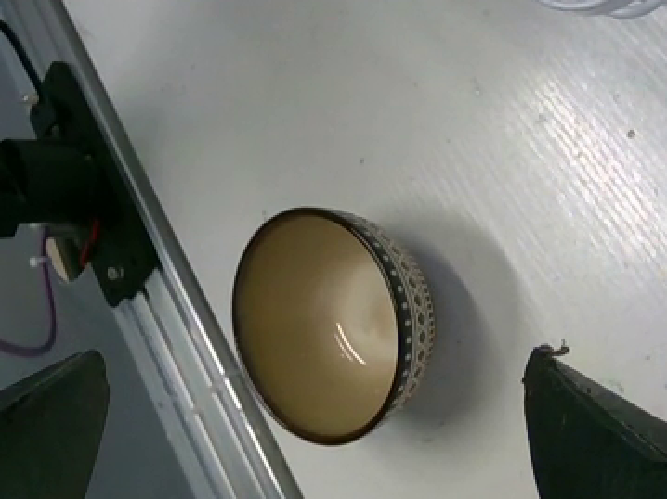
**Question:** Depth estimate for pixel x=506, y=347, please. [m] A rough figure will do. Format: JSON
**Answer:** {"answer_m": 0.34}

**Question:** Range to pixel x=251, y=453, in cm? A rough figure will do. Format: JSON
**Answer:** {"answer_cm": 47}

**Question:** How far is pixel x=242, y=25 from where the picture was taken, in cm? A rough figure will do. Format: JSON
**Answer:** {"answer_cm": 45}

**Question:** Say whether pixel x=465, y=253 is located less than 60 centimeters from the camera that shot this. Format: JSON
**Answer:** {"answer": true}

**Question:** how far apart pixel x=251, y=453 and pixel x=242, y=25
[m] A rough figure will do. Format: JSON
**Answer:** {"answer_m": 0.27}

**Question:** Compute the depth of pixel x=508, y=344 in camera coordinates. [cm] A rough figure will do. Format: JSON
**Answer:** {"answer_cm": 34}

